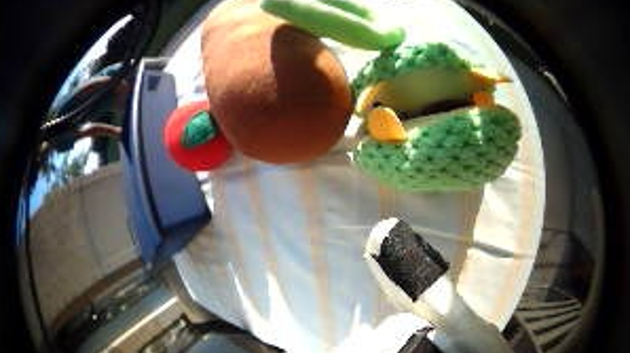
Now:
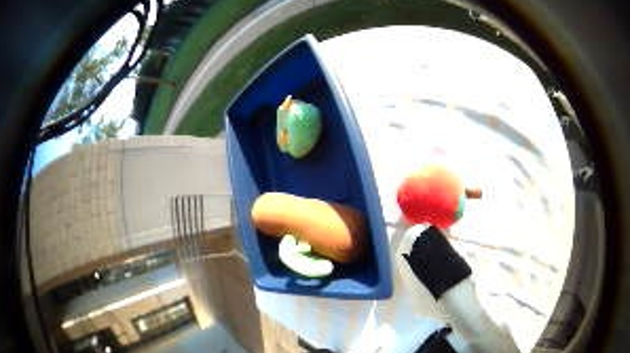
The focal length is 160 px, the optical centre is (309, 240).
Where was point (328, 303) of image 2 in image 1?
[213, 278]
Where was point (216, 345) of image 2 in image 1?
out of view
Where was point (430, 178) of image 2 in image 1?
[170, 123]
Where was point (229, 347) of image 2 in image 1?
[231, 352]
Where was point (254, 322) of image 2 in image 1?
hidden
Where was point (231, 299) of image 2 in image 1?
hidden
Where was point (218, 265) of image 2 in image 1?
hidden
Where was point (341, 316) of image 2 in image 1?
[225, 289]
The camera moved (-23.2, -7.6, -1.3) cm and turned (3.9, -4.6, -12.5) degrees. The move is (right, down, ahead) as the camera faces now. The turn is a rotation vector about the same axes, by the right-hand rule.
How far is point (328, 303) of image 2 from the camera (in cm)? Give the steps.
Match in image 1: (213, 278)
Lens distortion: too large to triangulate
Depth ≈ 32.6 cm
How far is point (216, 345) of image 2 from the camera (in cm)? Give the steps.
Match in image 1: out of view, so can't triangulate
Depth ≈ 297.9 cm
